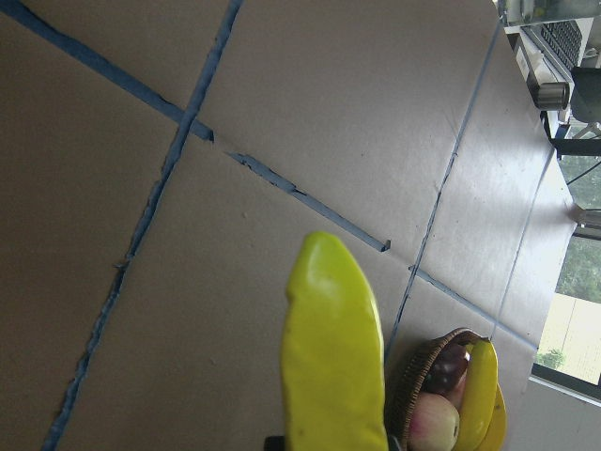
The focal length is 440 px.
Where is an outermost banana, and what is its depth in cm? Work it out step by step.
Position in the image: (481, 384)
Edges: (464, 393), (494, 399)
Size in the image = sqrt((494 - 464)**2 + (399 - 393)**2) = 31 px
True size ~ 4.3 cm
Depth = focal length * true size / size in the image = 440 * 4.3 / 31 = 61.0 cm
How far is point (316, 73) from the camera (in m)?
0.399
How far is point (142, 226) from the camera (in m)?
0.303
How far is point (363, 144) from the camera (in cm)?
46.9
